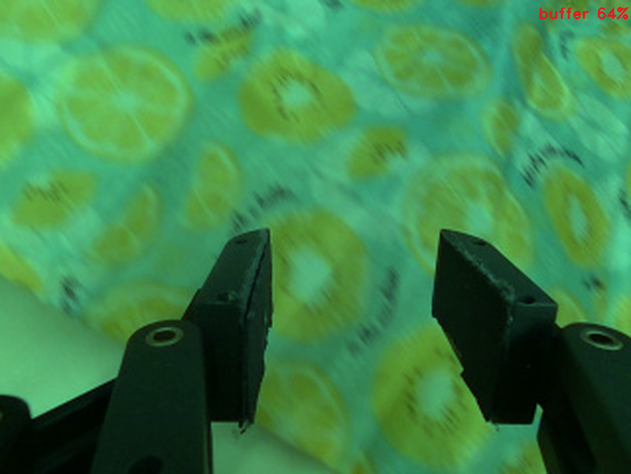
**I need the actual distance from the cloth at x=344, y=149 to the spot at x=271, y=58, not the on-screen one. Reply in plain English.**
The cloth at x=344, y=149 and the spot at x=271, y=58 sit about 7.0 cm from each other.

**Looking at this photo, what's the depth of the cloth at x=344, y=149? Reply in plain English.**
The z-distance from the camera to the cloth at x=344, y=149 is 22.3 cm.

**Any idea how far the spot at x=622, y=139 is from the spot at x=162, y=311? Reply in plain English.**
From the spot at x=622, y=139 to the spot at x=162, y=311 it is 27.2 cm.

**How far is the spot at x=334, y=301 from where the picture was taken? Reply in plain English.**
Along the camera's viewing axis, the spot at x=334, y=301 is 18.5 cm out.

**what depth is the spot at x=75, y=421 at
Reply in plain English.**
From the viewpoint of this photo, the spot at x=75, y=421 is 6.2 cm away.

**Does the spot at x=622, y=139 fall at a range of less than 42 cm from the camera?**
yes

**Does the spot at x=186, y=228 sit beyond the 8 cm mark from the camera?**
yes

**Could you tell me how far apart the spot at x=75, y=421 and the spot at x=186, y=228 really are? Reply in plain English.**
The segment joining the spot at x=75, y=421 and the spot at x=186, y=228 has a length of 13.7 cm.

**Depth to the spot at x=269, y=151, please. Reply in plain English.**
Seen from the camera, the spot at x=269, y=151 lies at a depth of 21.6 cm.

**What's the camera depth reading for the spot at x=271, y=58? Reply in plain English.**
The spot at x=271, y=58 has a depth from the camera of 24.1 cm.

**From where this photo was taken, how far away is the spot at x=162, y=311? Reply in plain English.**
From the viewpoint of this photo, the spot at x=162, y=311 is 17.7 cm away.

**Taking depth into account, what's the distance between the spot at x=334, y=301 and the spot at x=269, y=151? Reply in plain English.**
As the crow flies, the spot at x=334, y=301 to the spot at x=269, y=151 is 8.3 cm.

